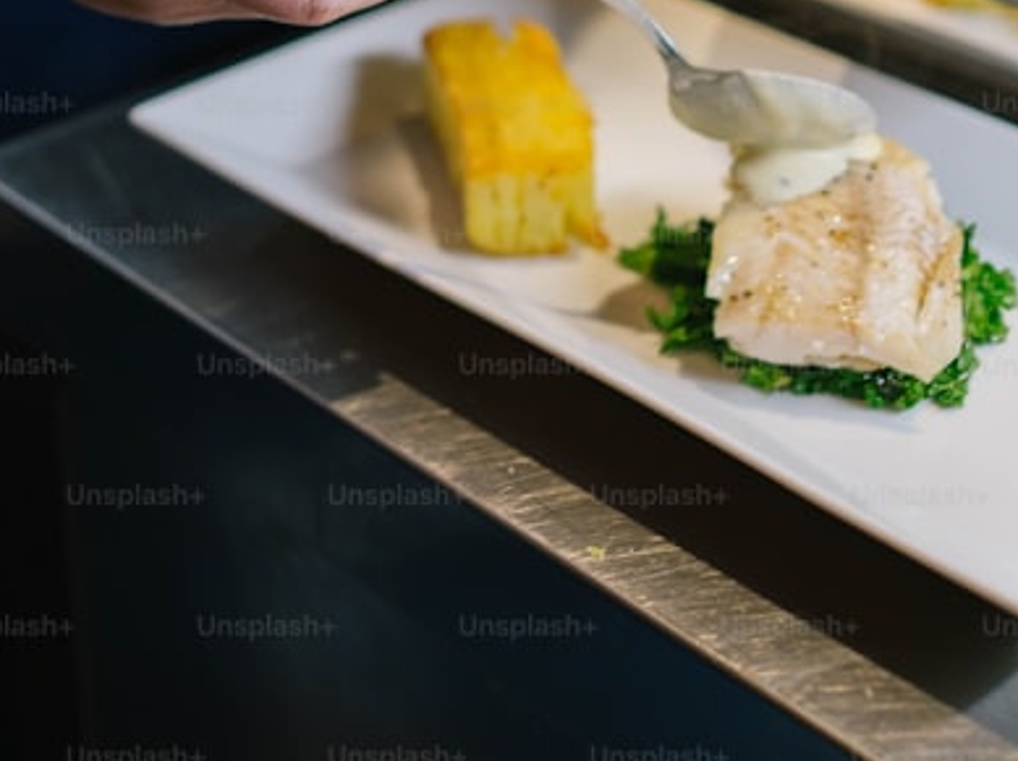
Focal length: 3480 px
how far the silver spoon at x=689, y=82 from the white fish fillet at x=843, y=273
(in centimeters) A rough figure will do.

11 centimeters.

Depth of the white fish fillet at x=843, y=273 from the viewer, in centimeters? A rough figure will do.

86 centimeters.

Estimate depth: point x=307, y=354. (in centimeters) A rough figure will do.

93 centimeters.

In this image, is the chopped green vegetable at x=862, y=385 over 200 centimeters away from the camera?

No.

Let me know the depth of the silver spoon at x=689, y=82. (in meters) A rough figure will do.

0.95 meters.

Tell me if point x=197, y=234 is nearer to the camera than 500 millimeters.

No.

